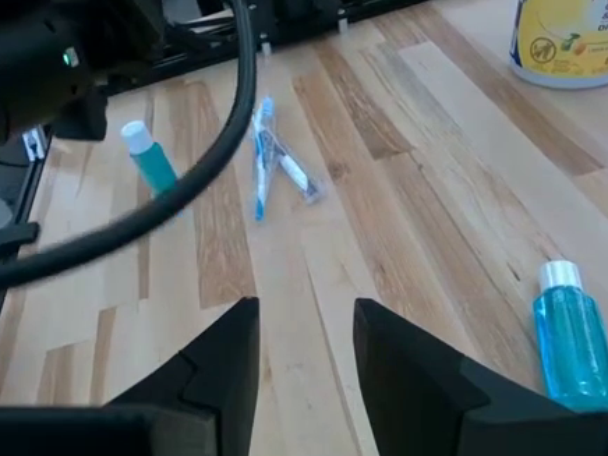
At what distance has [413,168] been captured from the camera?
1.371 feet

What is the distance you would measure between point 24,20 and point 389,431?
213 mm

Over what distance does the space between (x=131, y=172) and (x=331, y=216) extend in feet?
0.793

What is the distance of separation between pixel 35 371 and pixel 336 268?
0.817ft

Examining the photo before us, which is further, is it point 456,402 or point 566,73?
point 566,73

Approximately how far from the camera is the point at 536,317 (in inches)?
11.54

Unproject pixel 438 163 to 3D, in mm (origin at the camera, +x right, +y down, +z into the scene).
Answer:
(119, -57, 417)

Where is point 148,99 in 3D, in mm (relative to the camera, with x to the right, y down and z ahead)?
(-210, -173, 598)

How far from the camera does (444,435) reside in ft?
0.206

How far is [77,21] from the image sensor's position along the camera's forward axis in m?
0.221

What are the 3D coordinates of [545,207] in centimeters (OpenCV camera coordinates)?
(18.4, -1.6, 36.4)

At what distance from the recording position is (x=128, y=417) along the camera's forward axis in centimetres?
3.4

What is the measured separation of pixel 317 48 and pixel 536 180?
0.344 metres

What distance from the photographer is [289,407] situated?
11.24 inches

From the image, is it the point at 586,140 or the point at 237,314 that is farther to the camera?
the point at 586,140

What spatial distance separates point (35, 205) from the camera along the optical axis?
18.91 inches

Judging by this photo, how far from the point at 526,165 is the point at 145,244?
340mm

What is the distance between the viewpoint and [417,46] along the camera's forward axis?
56.2 cm

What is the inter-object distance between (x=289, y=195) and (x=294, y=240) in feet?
0.186

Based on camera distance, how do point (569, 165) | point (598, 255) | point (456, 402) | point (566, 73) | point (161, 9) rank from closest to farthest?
point (456, 402) → point (161, 9) → point (598, 255) → point (569, 165) → point (566, 73)

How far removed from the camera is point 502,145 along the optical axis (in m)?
0.420

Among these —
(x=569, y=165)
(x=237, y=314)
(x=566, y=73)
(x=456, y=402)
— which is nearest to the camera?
(x=456, y=402)

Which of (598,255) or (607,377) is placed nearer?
(607,377)
